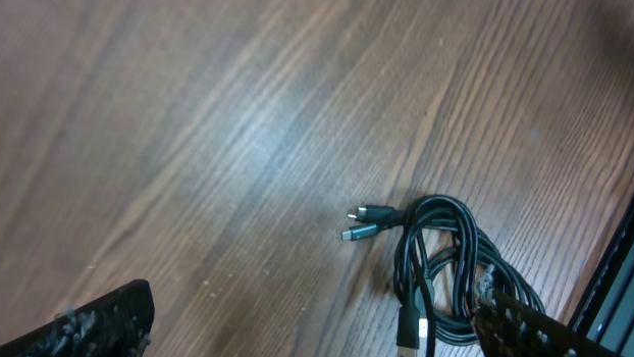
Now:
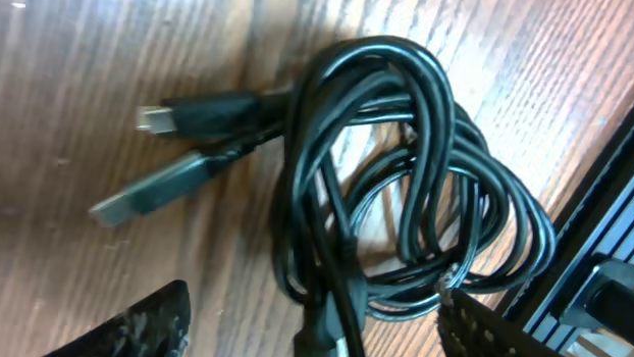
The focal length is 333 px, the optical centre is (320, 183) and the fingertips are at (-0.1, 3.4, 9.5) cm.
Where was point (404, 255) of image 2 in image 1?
[455, 311]
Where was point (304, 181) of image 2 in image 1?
[410, 239]
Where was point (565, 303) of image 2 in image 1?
out of view
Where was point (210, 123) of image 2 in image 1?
[377, 217]
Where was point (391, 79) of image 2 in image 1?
[447, 211]
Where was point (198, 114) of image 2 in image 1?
[374, 212]
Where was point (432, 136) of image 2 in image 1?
[466, 239]
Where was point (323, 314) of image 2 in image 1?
[413, 295]
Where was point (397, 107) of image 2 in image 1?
[450, 225]
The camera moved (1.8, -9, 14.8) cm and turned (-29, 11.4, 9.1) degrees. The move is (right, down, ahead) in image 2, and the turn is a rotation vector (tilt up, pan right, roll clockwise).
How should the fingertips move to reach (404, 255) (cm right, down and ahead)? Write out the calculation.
Match in image 1: (455, 311)
Lens distortion: small
With the camera's turn undone = (455, 311) rotated by (29, -11.4, -9.1) degrees = (381, 119)
Parallax in y = 119 - 255 = -136 px
Pixels from centre = 119 - 183 = -64 px
Depth = (focal length * move down - pixels from centre * move ahead) / parallax = (333 * (-9) - (-64) * 14.8) / (-136) = (-2997 - (-947.2)) / (-136) = -2049.8 / (-136) = 15.1 cm
Right of the camera = (x - centre x) * depth / focal length = (404 - 320) * 15.1 / 333 = 3.8 cm
Down from the camera = (y - centre y) * depth / focal length = (255 - 183) * 15.1 / 333 = 3.3 cm
From the fingertips = (right, down, depth) - fingertips = (3.8, 3.3, 15.1) - (-0.1, 3.4, 9.5) = (3.9, -0.1, 5.6) cm
Between the fingers? no
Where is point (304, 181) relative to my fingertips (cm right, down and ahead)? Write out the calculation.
Match in image 1: (410, 239)
Lens distortion: small
With the camera's turn undone = (410, 239) rotated by (29, -11.4, -9.1) degrees = (337, 56)
Parallax in y = 56 - 181 = -125 px
Pixels from centre = 56 - 183 = -127 px
Depth = (focal length * move down - pixels from centre * move ahead) / parallax = (333 * (-9) - (-127) * 14.8) / (-125) = (-2997 - (-1879.6)) / (-125) = -1117.4 / (-125) = 8.9 cm
Right of the camera = (x - centre x) * depth / focal length = (304 - 320) * 8.9 / 333 = -0.4 cm
Down from the camera = (y - centre y) * depth / focal length = (181 - 183) * 8.9 / 333 = -0.1 cm
From the fingertips = (right, down, depth) - fingertips = (-0.4, -0.1, 8.9) - (-0.1, 3.4, 9.5) = (-0.3, -3.5, -0.6) cm
Between the fingers? no
